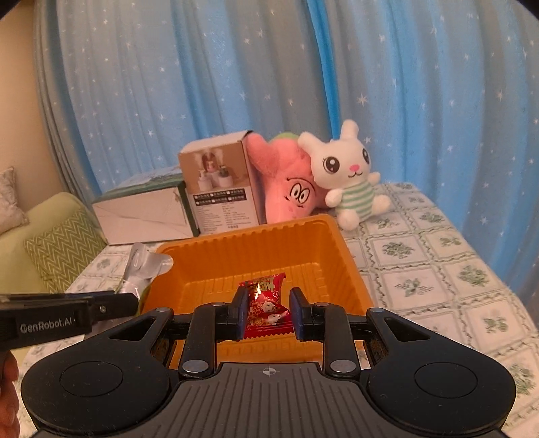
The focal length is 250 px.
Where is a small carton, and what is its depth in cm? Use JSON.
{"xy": [221, 180], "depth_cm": 46.8}
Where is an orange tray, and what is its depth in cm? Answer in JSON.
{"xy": [309, 248], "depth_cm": 36.7}
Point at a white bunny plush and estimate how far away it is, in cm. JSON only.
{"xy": [339, 163], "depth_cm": 40.4}
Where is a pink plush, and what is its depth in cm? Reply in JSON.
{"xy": [283, 164], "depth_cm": 46.1}
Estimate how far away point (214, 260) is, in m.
0.38
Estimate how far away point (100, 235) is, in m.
1.11
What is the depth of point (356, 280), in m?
0.25
